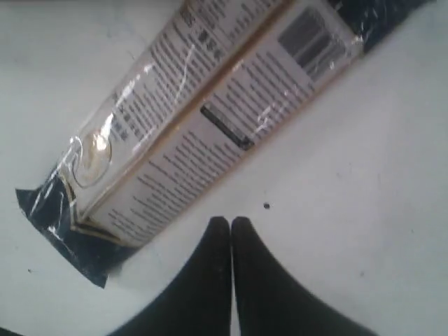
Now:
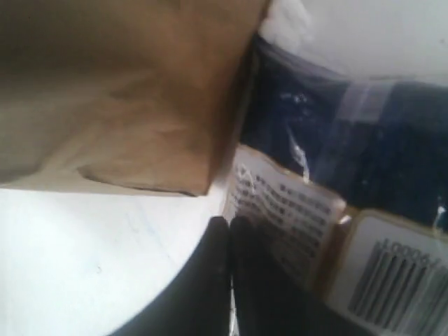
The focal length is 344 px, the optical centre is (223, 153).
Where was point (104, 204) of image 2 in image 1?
[114, 55]
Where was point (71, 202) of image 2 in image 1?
[74, 68]
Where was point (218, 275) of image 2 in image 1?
on the gripper
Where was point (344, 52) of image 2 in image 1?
out of view
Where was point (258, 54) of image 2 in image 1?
out of view
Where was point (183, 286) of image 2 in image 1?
on the gripper
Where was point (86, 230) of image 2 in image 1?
[96, 87]
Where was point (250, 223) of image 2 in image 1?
on the gripper
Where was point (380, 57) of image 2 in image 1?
out of view
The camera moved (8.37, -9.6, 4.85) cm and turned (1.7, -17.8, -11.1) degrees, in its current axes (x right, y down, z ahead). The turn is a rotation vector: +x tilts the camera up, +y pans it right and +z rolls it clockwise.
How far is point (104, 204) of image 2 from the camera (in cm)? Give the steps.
Match in image 1: (114, 55)
Lens distortion: small
With the camera's turn undone = (114, 55) rotated by (-1.7, 17.8, 11.1) degrees = (243, 61)
Shift in y = 61 − 204 = -143 px
Pixels from centre = 61 − 153 = -92 px
Depth = (focal length × move down − pixels from centre × move ahead) / shift = (344 × (-9.6) − (-92) × 4.85) / (-143) = (-3302.4 − (-446.2)) / (-143) = -2856.2 / (-143) = 20.0 cm
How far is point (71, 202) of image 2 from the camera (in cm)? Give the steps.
Match in image 1: (74, 68)
Lens distortion: small
With the camera's turn undone = (74, 68) rotated by (-1.7, 17.8, 11.1) degrees = (205, 69)
Shift in x = 205 − 71 = 134 px
Pixels from centre = 205 − 223 = -18 px
Depth = (focal length × move right − pixels from centre × move ahead) / shift = (344 × 8.37 − (-18) × 4.85) / 134 = (2879.28 − (-87.3)) / 134 = 2966.58 / 134 = 22.1 cm
